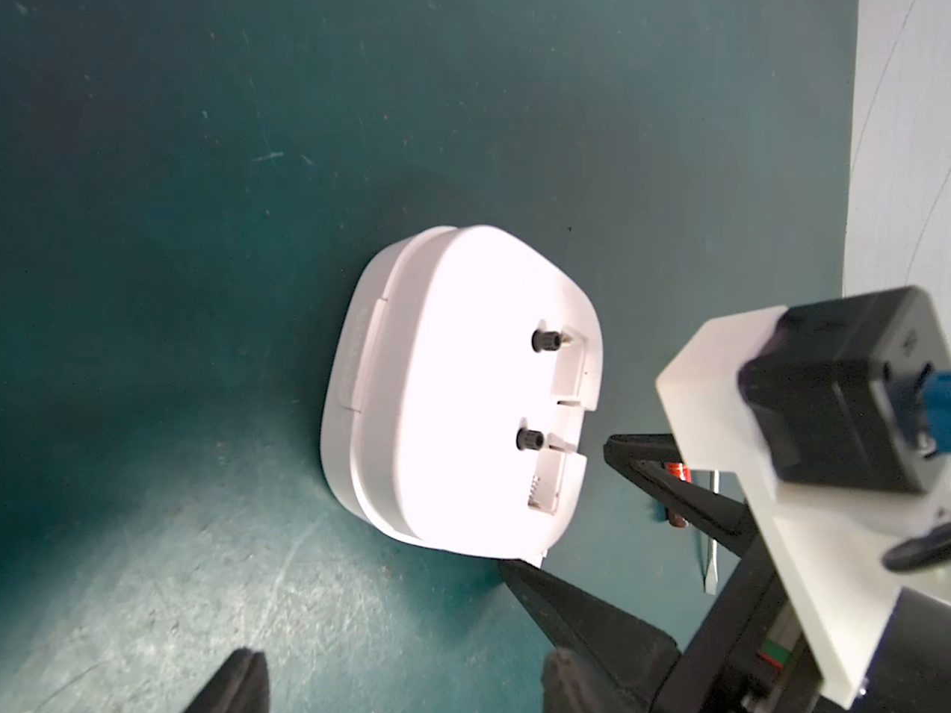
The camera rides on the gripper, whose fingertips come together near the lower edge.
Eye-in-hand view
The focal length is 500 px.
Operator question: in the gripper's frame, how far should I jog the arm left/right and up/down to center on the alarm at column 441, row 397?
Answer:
You'd move 0.9 centimetres right and 2.9 centimetres up.
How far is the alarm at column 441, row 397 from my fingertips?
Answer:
Estimated at 6.2 centimetres.
